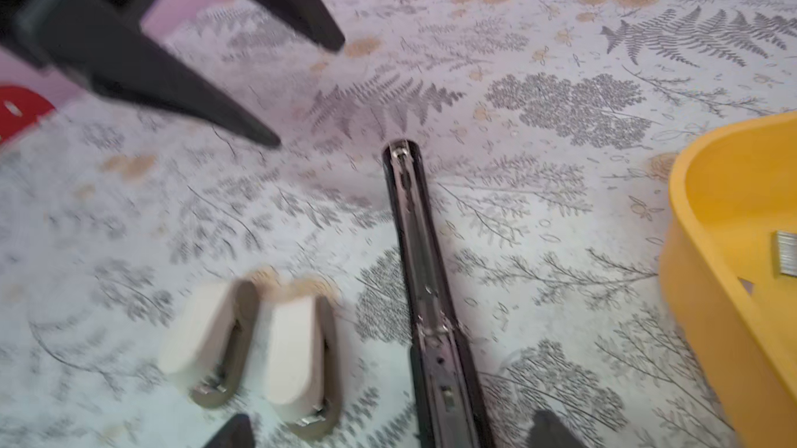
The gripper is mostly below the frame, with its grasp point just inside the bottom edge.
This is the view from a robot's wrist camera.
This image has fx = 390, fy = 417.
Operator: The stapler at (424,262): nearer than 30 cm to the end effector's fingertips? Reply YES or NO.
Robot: YES
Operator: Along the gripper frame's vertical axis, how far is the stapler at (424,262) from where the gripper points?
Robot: 2.9 cm down
